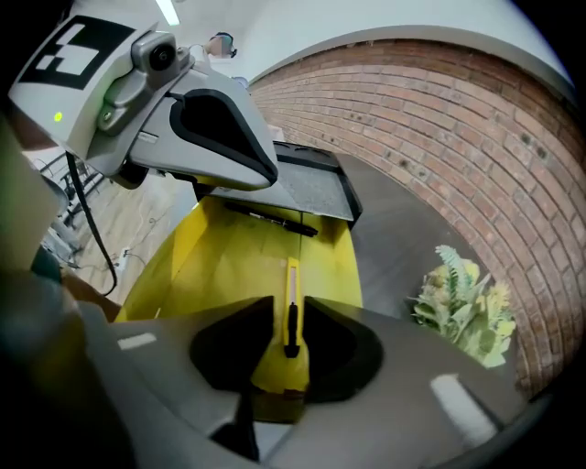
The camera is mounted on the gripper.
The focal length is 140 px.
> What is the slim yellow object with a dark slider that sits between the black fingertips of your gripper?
It looks like a yellow utility knife, or box cutter.
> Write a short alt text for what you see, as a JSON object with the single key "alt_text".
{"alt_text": "Wrist view of a robot gripper holding a yellow utility knife over a yellow container, with another gripper, a leafy plant and a brick wall nearby."}
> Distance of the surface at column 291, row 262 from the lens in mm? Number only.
162
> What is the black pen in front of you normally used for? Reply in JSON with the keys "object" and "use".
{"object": "black pen", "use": "writing or drawing"}
